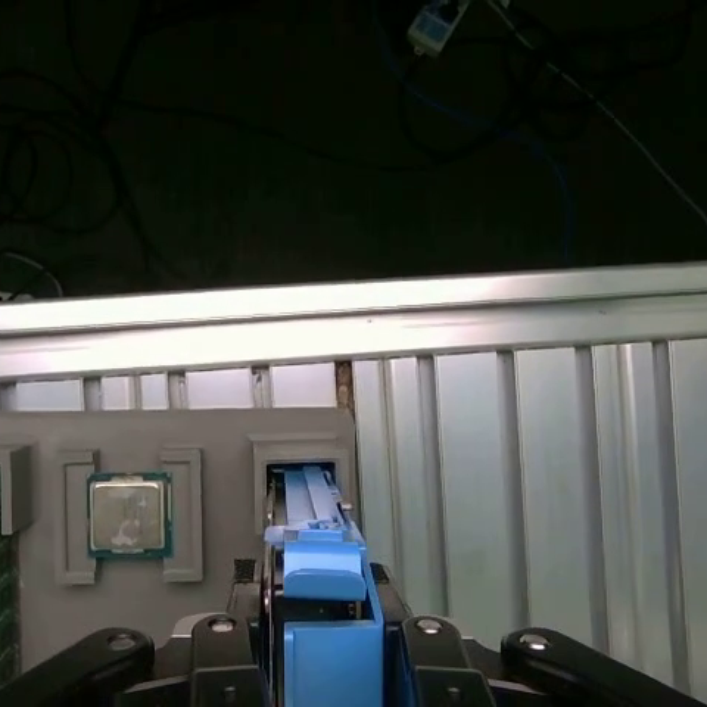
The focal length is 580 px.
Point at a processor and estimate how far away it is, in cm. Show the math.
Location: (128, 514)
Opposite edges: (88, 516), (172, 514)
Apparent span = sqrt((172 - 88)^2 + (516 - 514)^2) = 84 px
Physical span ≈ 3.7 cm
Distance = focal length * physical span / apparent span = 580 * 3.7 / 84 = 25.5 cm
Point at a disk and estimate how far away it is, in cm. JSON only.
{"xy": [321, 567], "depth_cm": 12.4}
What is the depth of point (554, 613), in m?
0.286
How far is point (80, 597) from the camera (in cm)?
26.4
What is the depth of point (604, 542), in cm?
28.8
